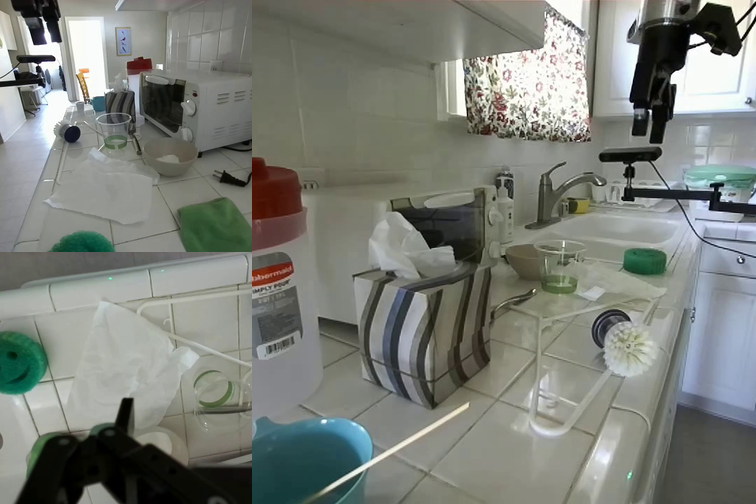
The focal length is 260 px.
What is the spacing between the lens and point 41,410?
49.2 cm

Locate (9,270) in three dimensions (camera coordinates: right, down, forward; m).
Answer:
(-0.546, -0.513, 1.291)

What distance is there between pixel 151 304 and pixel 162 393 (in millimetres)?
163

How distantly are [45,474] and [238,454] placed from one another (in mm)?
529

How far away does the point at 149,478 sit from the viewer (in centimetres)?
8.4

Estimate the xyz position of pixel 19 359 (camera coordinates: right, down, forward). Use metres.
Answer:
(-0.162, -0.028, 0.416)

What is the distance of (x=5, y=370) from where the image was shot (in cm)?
42.3

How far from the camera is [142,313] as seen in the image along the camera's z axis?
0.421 m

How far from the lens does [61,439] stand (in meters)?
0.110

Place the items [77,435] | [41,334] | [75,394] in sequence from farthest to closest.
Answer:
[77,435]
[75,394]
[41,334]

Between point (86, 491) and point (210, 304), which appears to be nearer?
point (210, 304)

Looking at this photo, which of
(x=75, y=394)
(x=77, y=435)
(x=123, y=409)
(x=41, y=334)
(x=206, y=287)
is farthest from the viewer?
(x=77, y=435)

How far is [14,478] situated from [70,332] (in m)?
0.334

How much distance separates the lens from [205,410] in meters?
0.486

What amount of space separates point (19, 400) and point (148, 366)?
0.786 feet

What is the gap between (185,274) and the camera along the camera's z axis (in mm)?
398

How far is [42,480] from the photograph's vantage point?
0.090 m

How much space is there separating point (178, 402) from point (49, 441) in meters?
0.392

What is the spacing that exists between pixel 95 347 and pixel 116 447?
1.133 feet

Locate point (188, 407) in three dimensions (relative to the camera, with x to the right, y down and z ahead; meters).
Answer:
(0.121, 0.057, 0.485)

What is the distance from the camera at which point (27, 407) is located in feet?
1.612

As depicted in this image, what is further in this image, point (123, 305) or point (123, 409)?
point (123, 305)

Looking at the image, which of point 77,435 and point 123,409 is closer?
point 123,409
